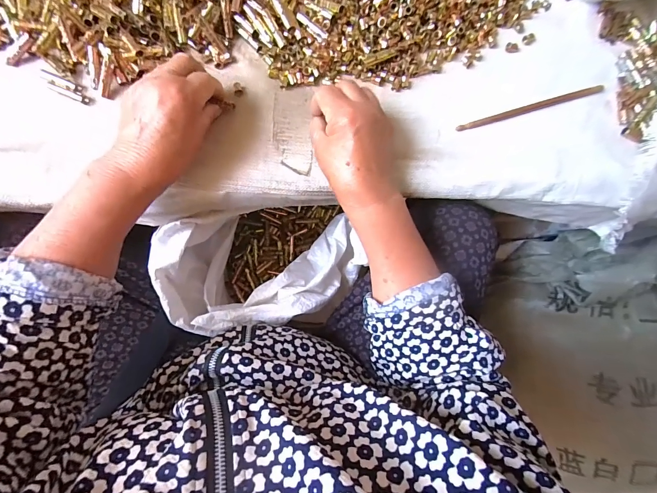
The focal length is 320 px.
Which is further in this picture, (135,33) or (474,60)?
(474,60)

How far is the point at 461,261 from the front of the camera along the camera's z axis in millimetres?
343

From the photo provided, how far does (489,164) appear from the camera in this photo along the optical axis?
338mm

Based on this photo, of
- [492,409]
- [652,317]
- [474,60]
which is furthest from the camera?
[652,317]

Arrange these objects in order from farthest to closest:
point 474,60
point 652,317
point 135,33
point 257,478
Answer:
point 652,317, point 474,60, point 135,33, point 257,478

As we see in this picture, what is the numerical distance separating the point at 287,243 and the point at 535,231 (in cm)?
48.1

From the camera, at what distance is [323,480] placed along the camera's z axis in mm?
183

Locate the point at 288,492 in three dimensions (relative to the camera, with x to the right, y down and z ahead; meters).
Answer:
(-0.024, 0.148, 0.190)

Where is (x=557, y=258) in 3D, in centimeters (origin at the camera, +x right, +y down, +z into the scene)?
(41.7, 2.2, 57.3)

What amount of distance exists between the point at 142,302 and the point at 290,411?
10.27 inches

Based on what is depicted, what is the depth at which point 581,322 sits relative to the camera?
0.555 meters

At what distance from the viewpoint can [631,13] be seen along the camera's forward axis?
37.0 cm

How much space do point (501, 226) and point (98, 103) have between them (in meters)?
0.669

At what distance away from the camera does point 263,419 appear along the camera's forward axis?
0.738 feet

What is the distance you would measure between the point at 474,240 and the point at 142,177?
0.328m

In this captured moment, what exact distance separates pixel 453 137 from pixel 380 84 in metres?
0.100

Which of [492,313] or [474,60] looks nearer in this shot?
[474,60]

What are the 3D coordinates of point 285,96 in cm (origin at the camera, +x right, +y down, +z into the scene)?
(-4.6, -16.3, 34.1)

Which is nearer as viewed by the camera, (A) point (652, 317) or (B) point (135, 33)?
(B) point (135, 33)

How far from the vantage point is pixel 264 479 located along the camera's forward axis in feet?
0.653

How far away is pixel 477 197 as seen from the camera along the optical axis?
0.348 meters

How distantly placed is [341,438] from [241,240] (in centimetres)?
38.7

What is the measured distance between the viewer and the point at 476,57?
36.1cm
